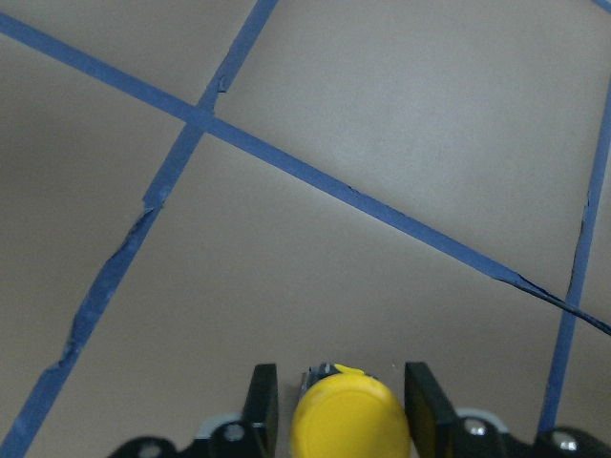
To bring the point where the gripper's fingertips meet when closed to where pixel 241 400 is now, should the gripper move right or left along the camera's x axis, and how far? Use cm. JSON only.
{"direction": "left", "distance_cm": 4.2}

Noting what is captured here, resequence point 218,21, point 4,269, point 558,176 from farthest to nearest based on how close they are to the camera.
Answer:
point 558,176 → point 218,21 → point 4,269

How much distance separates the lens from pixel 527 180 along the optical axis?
27.6cm

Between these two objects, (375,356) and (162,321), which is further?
(375,356)

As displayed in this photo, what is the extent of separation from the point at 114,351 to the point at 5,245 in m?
0.07

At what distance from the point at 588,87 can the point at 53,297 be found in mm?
353

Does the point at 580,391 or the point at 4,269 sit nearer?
the point at 4,269

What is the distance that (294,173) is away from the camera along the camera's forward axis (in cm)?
23.6

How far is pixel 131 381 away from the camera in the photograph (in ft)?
0.64

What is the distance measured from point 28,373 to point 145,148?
11.2cm

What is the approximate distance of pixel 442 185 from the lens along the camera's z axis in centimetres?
25.9

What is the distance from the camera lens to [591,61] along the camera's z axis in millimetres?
316

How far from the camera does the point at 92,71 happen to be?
0.22 metres

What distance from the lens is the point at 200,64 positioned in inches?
9.25

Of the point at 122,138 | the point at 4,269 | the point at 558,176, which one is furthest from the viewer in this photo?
the point at 558,176

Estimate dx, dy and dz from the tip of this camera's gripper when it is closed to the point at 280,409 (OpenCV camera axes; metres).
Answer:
(-0.025, 0.027, 0.047)

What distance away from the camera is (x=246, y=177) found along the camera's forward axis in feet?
0.75

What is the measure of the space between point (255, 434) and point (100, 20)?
0.21 meters

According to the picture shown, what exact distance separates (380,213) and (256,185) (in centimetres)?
7.0

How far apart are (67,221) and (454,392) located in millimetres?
209

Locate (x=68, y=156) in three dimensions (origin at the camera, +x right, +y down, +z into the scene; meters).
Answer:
(-0.112, -0.034, 0.207)

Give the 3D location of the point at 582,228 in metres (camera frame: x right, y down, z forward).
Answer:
(0.174, 0.000, 0.280)

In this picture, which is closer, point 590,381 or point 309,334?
point 309,334

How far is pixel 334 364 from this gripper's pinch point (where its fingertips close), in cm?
5.7

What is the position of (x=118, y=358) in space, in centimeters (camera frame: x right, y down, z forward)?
(-8.3, 5.7, 19.5)

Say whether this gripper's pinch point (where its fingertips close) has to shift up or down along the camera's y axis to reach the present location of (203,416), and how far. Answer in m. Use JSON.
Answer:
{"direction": "down", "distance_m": 0.026}

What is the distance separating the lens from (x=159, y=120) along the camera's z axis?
223 mm
